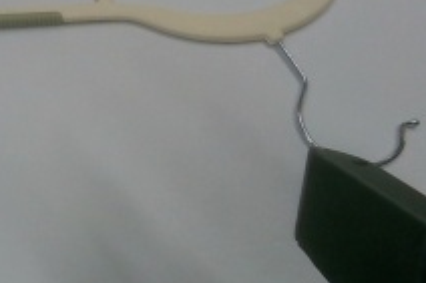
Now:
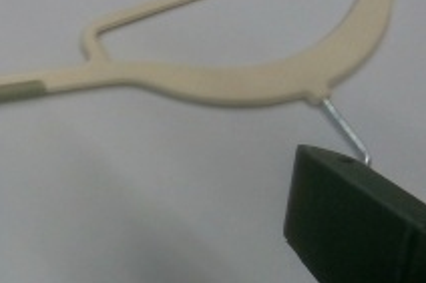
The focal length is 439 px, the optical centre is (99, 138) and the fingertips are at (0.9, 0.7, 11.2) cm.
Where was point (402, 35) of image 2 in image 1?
[348, 2]
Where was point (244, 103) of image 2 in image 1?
[216, 40]
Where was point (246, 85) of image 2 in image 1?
[219, 27]
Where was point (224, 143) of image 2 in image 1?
[197, 67]
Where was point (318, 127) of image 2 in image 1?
[273, 62]
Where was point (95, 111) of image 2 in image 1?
[99, 38]
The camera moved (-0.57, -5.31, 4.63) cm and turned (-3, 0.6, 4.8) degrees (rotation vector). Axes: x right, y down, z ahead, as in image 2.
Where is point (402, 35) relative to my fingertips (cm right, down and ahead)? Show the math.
Same point in image 1: (348, 2)
Lens distortion: small
With the camera's turn undone = (348, 2) rotated by (3, -0.6, -4.8) degrees = (333, -43)
Disparity in y = -43 − 35 = -78 px
Pixels from centre = -43 − 138 = -181 px
Depth = (focal length × move down − pixels from centre × move ahead) ÷ disparity = (439 × (-5.31) − (-181) × 4.63) ÷ (-78) = (-2331.09 − (-838.03)) ÷ (-78) = -1493.06 ÷ (-78) = 19.1 cm
Right of the camera ≈ 13.4 cm
Down from the camera ≈ -4.6 cm
Offset = (right, down, depth) − fingertips = (13.4, -4.6, 19.1) − (0.9, 0.7, 11.2) = (12.5, -5.3, 7.9) cm
Between the fingers? no
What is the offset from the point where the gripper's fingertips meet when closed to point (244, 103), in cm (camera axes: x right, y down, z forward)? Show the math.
Same point in image 1: (216, 40)
Lens distortion: small
With the camera's turn undone = (216, 40) rotated by (3, -0.6, -4.8) degrees = (203, 6)
Disparity in y = 6 − 103 = -97 px
Pixels from centre = 6 − 138 = -132 px
Depth = (focal length × move down − pixels from centre × move ahead) ÷ disparity = (439 × (-5.31) − (-132) × 4.63) ÷ (-97) = (-2331.09 − (-611.16)) ÷ (-97) = -1719.93 ÷ (-97) = 17.7 cm
Right of the camera = (x − centre x) × depth ÷ focal length = (244 − 99) × 17.7 ÷ 439 = 5.8 cm
Down from the camera = (y − centre y) × depth ÷ focal length = (103 − 138) × 17.7 ÷ 439 = -1.4 cm
Offset = (right, down, depth) − fingertips = (5.8, -1.4, 17.7) − (0.9, 0.7, 11.2) = (4.9, -2.1, 6.5) cm
Between the fingers? no
